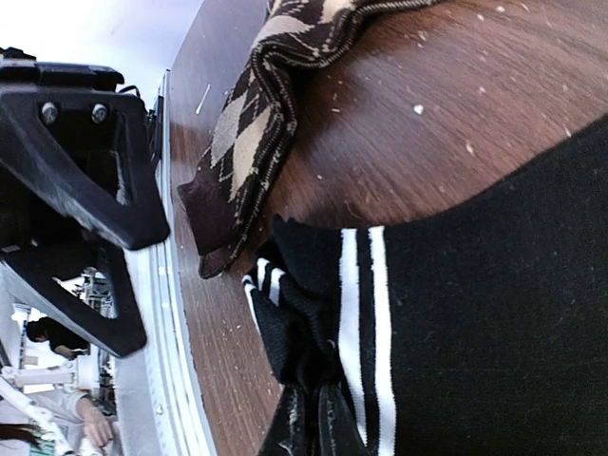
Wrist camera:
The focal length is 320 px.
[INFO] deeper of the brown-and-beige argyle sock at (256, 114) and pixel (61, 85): brown-and-beige argyle sock at (256, 114)
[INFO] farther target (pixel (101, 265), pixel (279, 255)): pixel (101, 265)
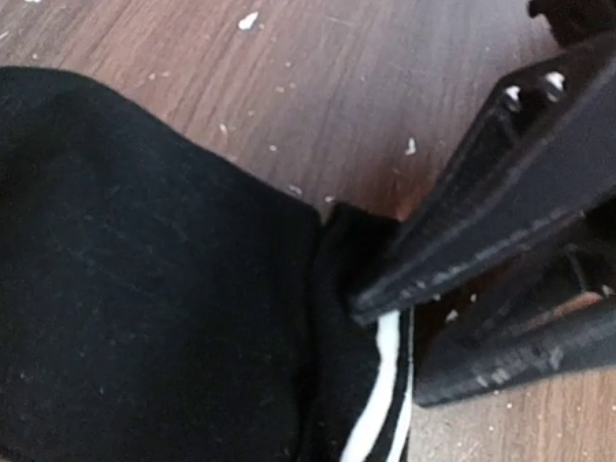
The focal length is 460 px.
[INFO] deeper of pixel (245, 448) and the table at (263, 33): table at (263, 33)
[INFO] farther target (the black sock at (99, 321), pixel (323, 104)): pixel (323, 104)
